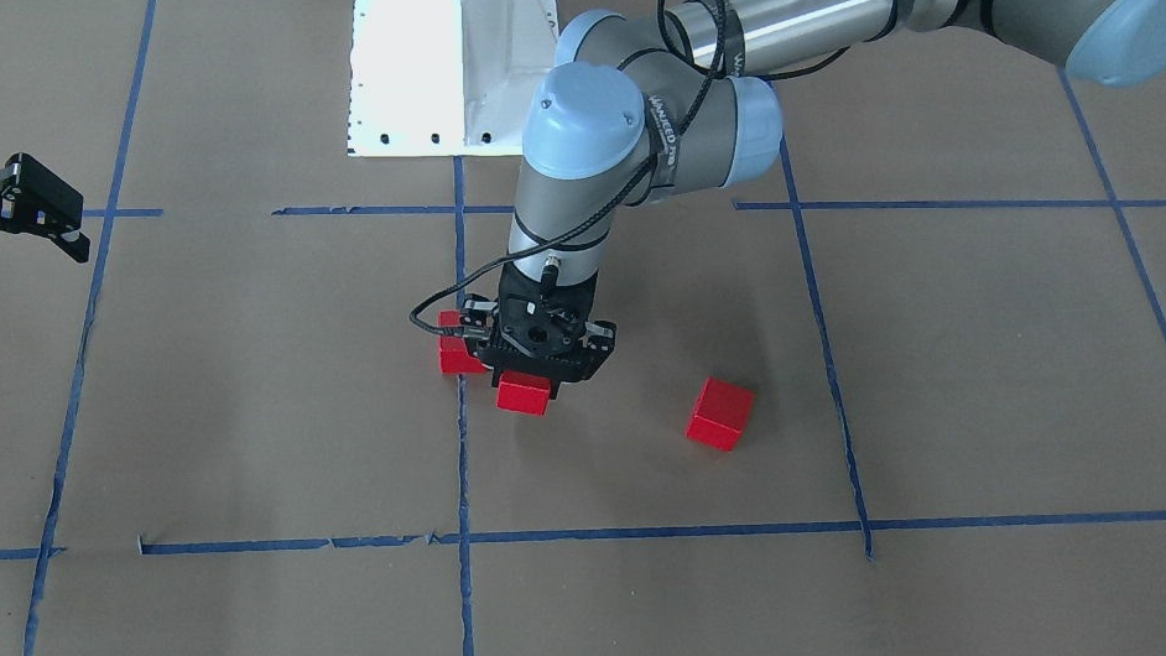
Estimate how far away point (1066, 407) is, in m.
0.925
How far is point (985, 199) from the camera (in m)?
1.035
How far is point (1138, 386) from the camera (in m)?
0.935
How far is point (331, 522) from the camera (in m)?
0.840
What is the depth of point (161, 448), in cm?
85.9
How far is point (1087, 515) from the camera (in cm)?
87.8
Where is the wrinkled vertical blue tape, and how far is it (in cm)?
(803, 250), 99.7 cm
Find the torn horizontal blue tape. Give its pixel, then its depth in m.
(235, 546), 0.820 m
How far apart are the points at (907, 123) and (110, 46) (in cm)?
100.8
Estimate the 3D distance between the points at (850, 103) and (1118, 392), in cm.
47.0
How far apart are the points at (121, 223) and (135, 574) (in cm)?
41.4
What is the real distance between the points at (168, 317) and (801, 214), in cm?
73.1
